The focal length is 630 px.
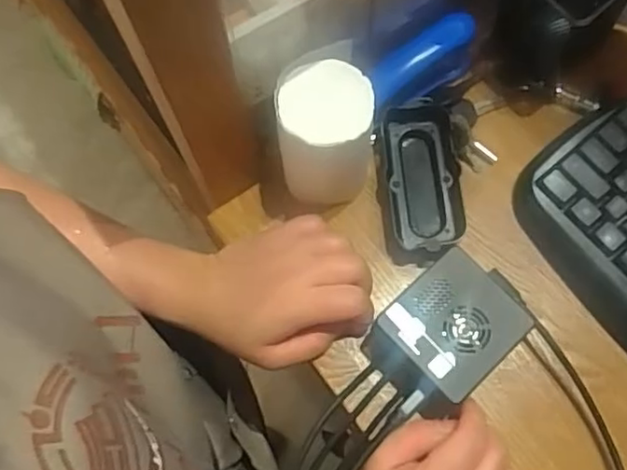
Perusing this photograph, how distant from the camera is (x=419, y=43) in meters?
0.450

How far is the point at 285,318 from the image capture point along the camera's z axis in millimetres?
404

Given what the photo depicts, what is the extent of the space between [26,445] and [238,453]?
9.99 inches

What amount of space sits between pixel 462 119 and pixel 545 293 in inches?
5.66

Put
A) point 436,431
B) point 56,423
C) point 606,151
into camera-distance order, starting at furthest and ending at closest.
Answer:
point 606,151, point 436,431, point 56,423

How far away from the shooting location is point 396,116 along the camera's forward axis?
0.462 m

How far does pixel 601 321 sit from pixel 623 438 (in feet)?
0.260

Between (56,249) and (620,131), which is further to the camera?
(620,131)

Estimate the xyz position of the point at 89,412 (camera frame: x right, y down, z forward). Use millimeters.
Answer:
(-93, 74, 270)

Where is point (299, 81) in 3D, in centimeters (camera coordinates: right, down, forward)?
(-0.8, -9.3, 37.9)

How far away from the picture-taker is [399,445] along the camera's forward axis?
383 mm

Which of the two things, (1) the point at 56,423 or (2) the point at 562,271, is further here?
(2) the point at 562,271

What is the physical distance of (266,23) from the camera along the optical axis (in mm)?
350

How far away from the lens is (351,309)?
1.315 ft

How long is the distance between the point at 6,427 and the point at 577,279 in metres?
0.362

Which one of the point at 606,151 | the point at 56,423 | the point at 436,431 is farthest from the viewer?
the point at 606,151

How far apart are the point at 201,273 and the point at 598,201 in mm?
281

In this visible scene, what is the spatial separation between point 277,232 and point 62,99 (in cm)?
115.0

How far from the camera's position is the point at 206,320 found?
1.369ft

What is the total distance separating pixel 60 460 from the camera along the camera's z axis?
248 millimetres

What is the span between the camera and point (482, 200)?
0.458 metres

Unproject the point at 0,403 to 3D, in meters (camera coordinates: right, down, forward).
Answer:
(-0.116, 0.063, 0.244)

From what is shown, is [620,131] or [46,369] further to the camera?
[620,131]
